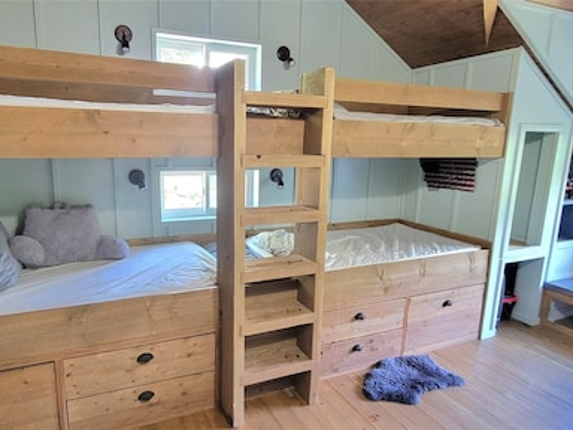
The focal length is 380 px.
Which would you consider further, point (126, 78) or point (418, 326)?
point (418, 326)

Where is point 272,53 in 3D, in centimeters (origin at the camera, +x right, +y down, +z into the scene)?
(-12, -122, 288)

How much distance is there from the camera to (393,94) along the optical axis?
223 centimetres

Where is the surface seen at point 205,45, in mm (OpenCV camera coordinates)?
(-593, -1211, 2680)

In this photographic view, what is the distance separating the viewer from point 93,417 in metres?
1.74

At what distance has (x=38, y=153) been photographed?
138 cm

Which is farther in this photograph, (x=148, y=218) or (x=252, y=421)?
(x=148, y=218)

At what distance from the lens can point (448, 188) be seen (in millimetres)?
3289

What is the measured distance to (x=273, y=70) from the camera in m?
2.91

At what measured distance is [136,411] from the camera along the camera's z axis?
183 centimetres

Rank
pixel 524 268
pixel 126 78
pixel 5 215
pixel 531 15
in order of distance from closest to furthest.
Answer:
1. pixel 126 78
2. pixel 5 215
3. pixel 531 15
4. pixel 524 268

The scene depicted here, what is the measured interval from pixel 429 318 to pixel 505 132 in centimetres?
136

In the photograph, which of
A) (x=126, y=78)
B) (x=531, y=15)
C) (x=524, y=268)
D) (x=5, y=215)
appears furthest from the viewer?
(x=524, y=268)

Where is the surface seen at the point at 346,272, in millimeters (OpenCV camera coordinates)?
(344, 341, 2322)

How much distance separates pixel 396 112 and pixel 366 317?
173 centimetres

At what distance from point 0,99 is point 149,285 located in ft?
3.40

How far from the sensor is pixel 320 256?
78.4 inches

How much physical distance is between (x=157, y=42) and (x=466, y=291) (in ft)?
9.08

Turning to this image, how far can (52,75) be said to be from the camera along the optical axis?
5.01ft

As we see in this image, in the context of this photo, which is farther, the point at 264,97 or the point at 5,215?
the point at 5,215

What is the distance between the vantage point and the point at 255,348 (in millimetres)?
2116

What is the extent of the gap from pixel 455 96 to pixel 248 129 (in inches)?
56.6

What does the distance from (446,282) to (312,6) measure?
2.26 metres
